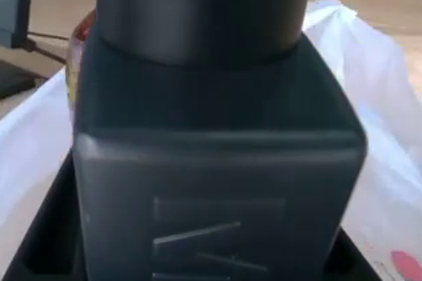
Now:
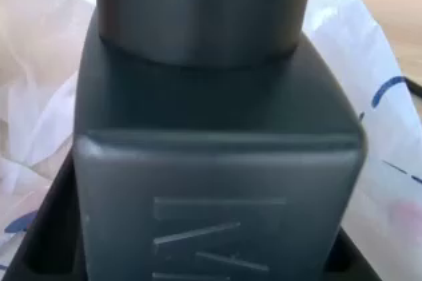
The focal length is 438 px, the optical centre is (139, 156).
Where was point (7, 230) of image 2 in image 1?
out of view
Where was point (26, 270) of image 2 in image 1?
on the gripper
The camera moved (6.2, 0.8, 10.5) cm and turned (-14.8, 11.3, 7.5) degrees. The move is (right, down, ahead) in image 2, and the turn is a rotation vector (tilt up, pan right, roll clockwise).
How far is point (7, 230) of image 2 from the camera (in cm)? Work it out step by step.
Match in image 1: out of view, so can't triangulate
Depth ≈ 16.3 cm
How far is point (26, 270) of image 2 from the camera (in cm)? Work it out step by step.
Match in image 1: it moves with the camera, so can't triangulate
Depth ≈ 7.7 cm
